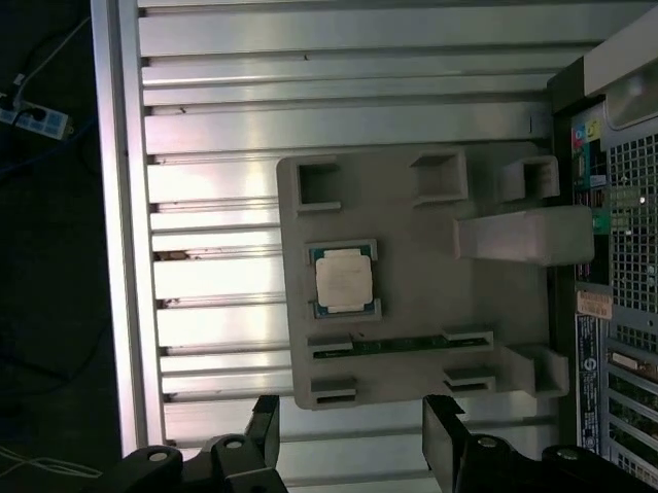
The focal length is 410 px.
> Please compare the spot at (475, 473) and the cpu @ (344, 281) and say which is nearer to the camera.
Going with the spot at (475, 473).
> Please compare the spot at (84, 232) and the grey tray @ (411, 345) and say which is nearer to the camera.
Going with the grey tray @ (411, 345).
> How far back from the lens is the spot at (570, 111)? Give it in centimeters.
Around 32 centimeters.
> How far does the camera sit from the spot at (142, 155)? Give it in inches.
About 13 inches.
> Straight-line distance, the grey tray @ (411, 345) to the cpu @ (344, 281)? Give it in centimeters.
Close to 8 centimeters.
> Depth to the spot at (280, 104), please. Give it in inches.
Roughly 13 inches from the viewpoint.
